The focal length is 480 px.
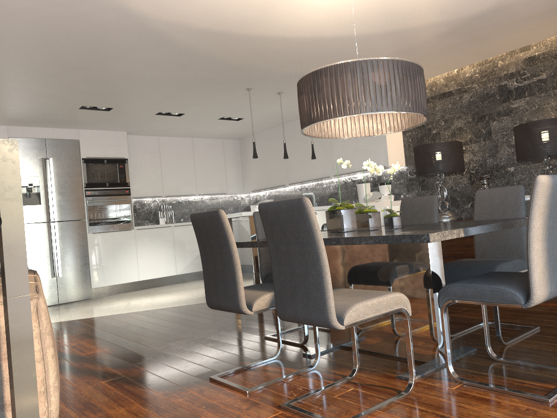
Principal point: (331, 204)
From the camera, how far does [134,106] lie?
6.11 meters

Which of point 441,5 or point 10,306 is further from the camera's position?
point 441,5

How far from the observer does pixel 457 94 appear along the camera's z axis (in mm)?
6012

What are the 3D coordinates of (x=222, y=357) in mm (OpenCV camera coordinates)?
(-732, 1027, 3212)

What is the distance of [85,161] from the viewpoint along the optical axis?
7.10 meters

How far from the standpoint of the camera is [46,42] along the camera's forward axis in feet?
12.8

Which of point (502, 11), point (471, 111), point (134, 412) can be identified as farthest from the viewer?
point (471, 111)

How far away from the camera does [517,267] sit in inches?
119

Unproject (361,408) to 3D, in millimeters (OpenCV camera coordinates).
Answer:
(138, 918, 2152)

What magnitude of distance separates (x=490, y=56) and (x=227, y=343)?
164 inches

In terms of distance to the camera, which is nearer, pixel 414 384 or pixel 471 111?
pixel 414 384

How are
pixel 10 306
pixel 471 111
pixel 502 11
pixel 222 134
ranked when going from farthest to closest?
pixel 222 134
pixel 471 111
pixel 502 11
pixel 10 306

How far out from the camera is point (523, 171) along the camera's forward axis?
214 inches

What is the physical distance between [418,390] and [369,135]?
177 cm

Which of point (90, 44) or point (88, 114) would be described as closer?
point (90, 44)

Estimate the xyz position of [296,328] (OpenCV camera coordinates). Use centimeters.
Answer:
(-28, 99, 381)

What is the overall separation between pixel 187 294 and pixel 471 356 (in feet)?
15.4

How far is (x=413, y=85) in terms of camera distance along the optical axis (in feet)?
8.97

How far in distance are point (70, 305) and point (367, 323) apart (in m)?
5.16

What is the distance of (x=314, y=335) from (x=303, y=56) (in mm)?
3021

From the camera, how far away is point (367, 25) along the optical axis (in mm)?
4172

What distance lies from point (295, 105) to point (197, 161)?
8.64ft

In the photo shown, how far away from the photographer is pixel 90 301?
6745mm
